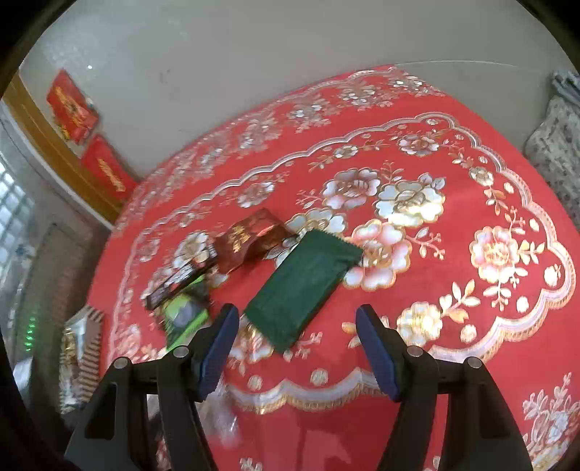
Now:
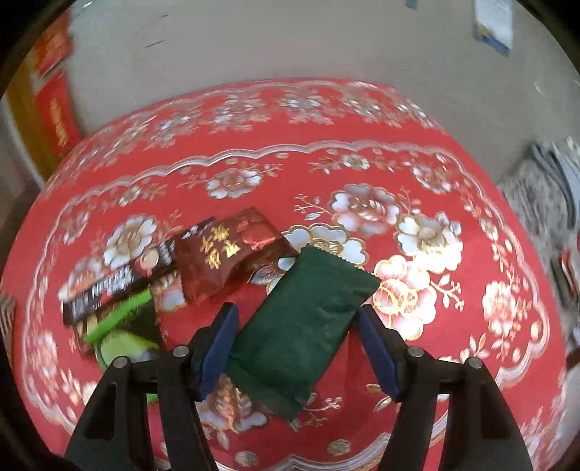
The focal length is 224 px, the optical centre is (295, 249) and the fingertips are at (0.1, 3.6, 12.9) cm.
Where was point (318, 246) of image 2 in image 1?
[311, 226]
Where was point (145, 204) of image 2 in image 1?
[198, 222]
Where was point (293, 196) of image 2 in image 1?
[295, 193]
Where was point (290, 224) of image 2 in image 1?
[292, 214]
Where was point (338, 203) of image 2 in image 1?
[328, 190]
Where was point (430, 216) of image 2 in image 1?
[412, 180]
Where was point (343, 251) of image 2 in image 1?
[328, 225]
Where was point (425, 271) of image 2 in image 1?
[401, 228]
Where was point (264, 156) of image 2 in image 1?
[276, 167]
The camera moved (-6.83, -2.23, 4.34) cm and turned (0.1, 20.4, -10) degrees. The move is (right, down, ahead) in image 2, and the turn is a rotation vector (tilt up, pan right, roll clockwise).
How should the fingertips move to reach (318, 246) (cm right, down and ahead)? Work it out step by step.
Match in image 1: (311, 226)
Lens distortion: small
Without the rotation = (311, 226) rotated by (-0.1, -20.4, 10) degrees = (234, 222)
Parallax in x = 234 - 318 = -84 px
Pixels from centre = 234 - 295 = -61 px
Depth = (focal length · move right - pixels from centre · move ahead) / parallax = (224 · (-6.83) - (-61) · 4.34) / (-84) = (-1529.92 - (-264.74)) / (-84) = -1265.18 / (-84) = 15.1 cm
Right of the camera = (x - centre x) · depth / focal length = (318 - 295) · 15.1 / 224 = 1.6 cm
Down from the camera = (y - centre y) · depth / focal length = (246 - 249) · 15.1 / 224 = -0.2 cm
From the fingertips = (right, down, depth) - fingertips = (1.6, -0.2, 15.1) - (0.1, 3.6, 12.9) = (1.5, -3.8, 2.2) cm
Is that point where the fingertips would close? no
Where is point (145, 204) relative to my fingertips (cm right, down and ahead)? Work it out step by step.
Match in image 1: (198, 222)
Lens distortion: too large to triangulate
Estimated depth ≈ 17.3 cm
Right of the camera ≈ -14.2 cm
Down from the camera ≈ -4.3 cm
From the fingertips = (right, down, depth) - fingertips = (-14.2, -4.3, 17.3) - (0.1, 3.6, 12.9) = (-14.3, -7.9, 4.4) cm
Is that point where the fingertips would close? no
